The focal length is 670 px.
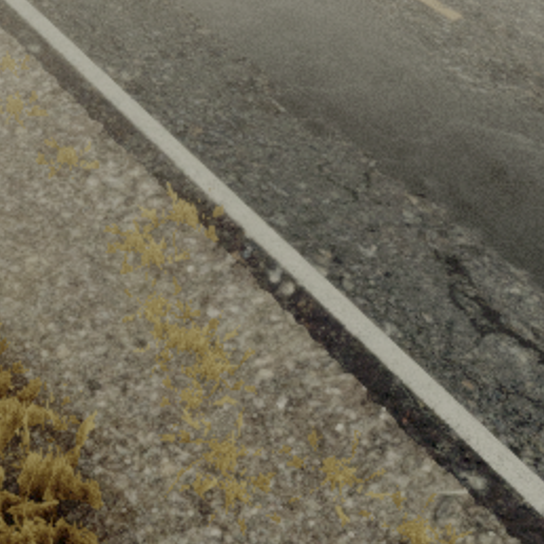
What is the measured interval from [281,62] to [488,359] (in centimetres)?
330

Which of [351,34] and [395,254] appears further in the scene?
[351,34]

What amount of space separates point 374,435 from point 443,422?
1.34 feet

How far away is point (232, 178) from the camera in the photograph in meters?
5.24

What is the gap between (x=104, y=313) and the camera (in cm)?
427

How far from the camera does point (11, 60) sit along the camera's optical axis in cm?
582

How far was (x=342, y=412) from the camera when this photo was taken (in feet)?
13.6

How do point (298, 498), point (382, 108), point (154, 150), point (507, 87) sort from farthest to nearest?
1. point (507, 87)
2. point (382, 108)
3. point (154, 150)
4. point (298, 498)

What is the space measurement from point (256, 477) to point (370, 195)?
2.50m

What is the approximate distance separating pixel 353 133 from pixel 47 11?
3.03 meters

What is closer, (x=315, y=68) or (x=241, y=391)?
(x=241, y=391)

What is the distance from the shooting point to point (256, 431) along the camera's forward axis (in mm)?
3936

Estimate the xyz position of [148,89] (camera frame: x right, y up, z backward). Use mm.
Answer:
(-1064, 1487, -5798)

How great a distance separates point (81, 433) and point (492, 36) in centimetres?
585

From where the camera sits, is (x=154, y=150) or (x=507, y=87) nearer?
(x=154, y=150)

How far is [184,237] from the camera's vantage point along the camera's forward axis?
489cm

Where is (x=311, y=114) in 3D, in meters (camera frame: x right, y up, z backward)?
(0.26, 1.24, -5.93)

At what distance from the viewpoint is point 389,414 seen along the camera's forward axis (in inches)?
165

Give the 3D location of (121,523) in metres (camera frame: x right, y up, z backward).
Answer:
(-0.79, -1.33, -3.32)

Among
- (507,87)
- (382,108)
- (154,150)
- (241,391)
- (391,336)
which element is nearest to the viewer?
(241,391)

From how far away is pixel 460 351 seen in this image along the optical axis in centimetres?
451

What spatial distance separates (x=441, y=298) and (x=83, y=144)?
2927 millimetres

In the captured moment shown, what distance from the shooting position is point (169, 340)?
4.25 meters
